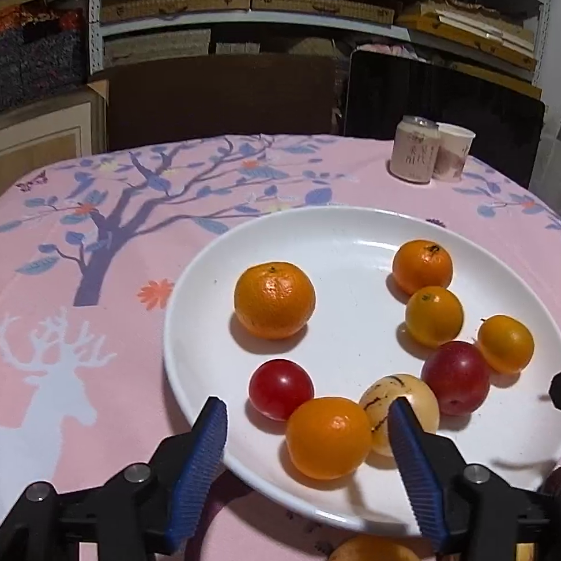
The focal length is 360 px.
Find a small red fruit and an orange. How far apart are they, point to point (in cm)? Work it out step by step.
Small red fruit: at (281, 389), depth ≈ 15.9 cm
Orange: at (329, 437), depth ≈ 13.8 cm
Offset across the image ≈ 2.6 cm
Depth offset = 15.9 − 13.8 = 2.1 cm
Straight-line distance = √(offset across the image² + depth offset²) = √(2.6² + 2.1²) = 3.3 cm
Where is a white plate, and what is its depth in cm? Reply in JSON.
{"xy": [352, 244], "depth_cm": 29.1}
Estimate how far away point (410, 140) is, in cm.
43.2
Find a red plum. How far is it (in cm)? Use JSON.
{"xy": [456, 377], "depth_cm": 16.9}
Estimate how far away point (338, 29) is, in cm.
103.0
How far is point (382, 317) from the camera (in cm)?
24.0
